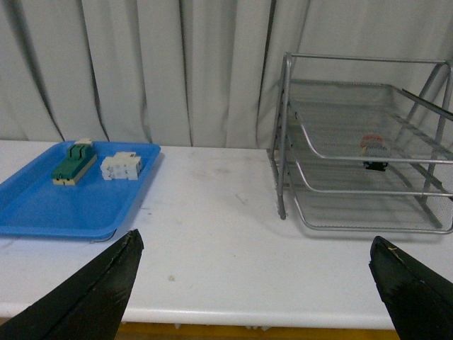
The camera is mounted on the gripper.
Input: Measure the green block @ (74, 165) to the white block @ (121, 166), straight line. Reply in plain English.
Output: 4.0in
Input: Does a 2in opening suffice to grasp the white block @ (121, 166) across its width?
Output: No.
